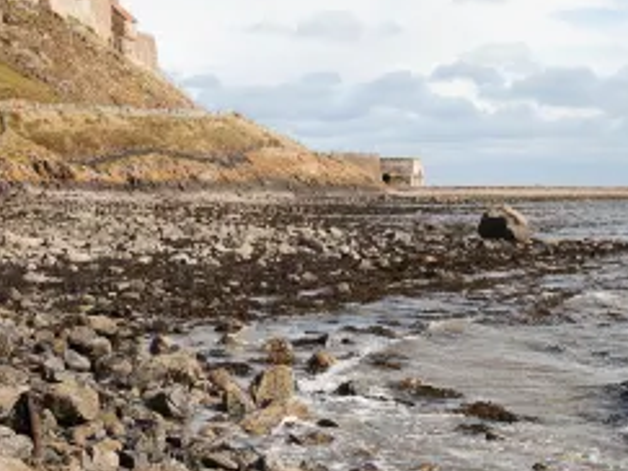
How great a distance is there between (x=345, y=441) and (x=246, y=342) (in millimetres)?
7533

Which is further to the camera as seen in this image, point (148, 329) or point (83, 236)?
point (83, 236)

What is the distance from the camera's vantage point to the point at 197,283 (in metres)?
30.8

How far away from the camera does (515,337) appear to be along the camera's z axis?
24.9 m

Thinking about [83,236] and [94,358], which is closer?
[94,358]

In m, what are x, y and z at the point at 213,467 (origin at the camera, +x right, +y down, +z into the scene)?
(-1.20, 2.77, 12.57)

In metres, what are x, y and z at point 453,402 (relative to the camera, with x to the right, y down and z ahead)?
(2.36, 2.82, 17.64)

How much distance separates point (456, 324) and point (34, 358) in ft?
39.7

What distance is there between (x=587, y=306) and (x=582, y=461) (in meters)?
17.7

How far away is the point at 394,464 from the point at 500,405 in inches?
172

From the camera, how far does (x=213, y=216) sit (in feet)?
201

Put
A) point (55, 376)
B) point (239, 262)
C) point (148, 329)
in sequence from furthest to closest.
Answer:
point (239, 262) > point (148, 329) > point (55, 376)

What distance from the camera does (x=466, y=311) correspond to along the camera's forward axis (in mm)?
29265

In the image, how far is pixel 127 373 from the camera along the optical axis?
17.3 meters

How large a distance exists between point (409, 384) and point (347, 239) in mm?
30495

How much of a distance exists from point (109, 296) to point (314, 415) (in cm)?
1190

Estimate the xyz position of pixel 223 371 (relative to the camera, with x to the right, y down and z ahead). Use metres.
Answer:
(-1.57, 2.38, 18.42)

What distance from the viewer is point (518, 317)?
93.3 feet

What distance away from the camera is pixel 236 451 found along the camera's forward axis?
13426 mm

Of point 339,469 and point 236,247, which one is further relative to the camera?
point 236,247

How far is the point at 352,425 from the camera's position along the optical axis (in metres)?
15.8

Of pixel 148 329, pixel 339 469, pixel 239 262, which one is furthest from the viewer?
pixel 239 262

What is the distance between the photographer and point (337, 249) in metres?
43.5
